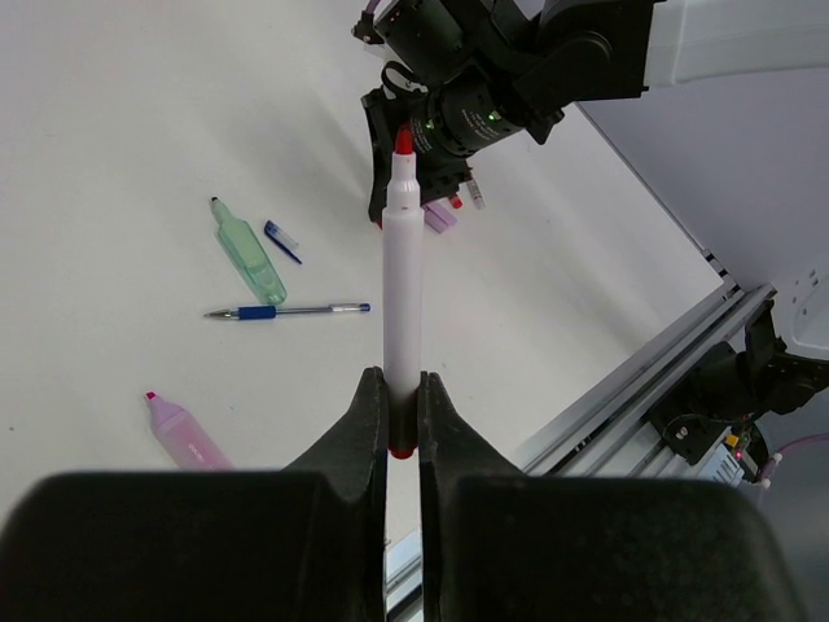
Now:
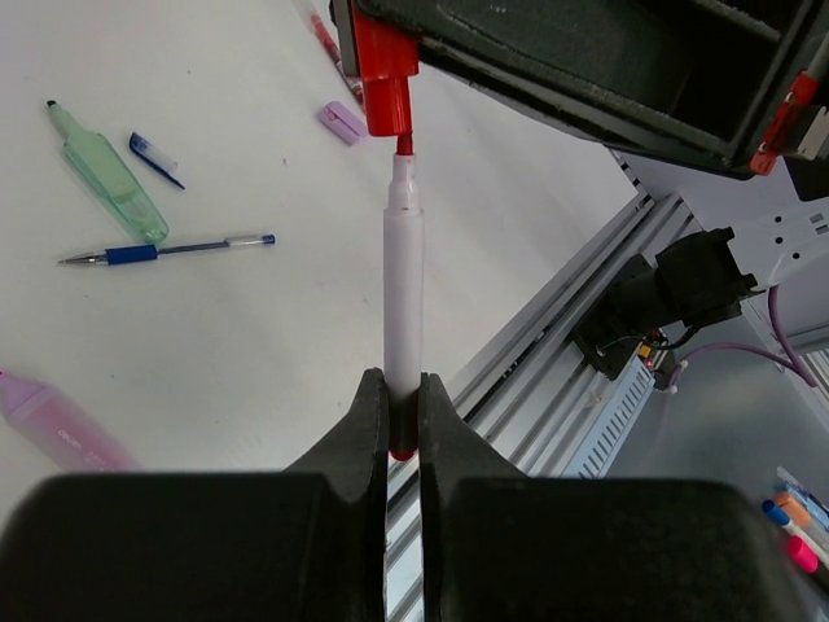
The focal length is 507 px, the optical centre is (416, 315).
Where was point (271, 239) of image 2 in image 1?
[367, 307]
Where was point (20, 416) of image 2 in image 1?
[163, 430]
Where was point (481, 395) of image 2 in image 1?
[550, 464]
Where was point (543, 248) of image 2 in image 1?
[619, 330]
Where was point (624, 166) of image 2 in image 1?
[710, 257]
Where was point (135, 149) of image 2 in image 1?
[268, 233]
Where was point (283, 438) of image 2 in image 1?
hidden
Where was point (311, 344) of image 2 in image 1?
hidden
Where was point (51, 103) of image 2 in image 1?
[214, 198]
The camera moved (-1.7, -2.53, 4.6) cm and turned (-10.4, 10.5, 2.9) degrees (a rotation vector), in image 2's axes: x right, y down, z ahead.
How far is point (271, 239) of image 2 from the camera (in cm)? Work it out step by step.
In image 1: (367, 307)
Lens distortion: small
With the camera's turn undone = (367, 307) rotated by (10.4, -10.5, -2.9) degrees = (265, 217)
Disparity in y = 217 - 239 = -22 px
Pixels from centre = 217 - 315 = -98 px
Depth = (focal length · move down - pixels from centre · move ahead) / disparity = (507 · (-2.53) - (-98) · 4.6) / (-22) = (-1282.71 - (-450.8)) / (-22) = -831.91 / (-22) = 37.8 cm
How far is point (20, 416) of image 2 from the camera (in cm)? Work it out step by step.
In image 1: (163, 430)
Lens distortion: small
With the camera's turn undone = (163, 430) rotated by (10.4, -10.5, -2.9) degrees = (48, 360)
Disparity in y = 360 - 416 = -56 px
Pixels from centre = 360 - 315 = 45 px
Depth = (focal length · move down - pixels from centre · move ahead) / disparity = (507 · (-2.53) - 45 · 4.6) / (-56) = (-1282.71 - 207) / (-56) = -1489.71 / (-56) = 26.6 cm
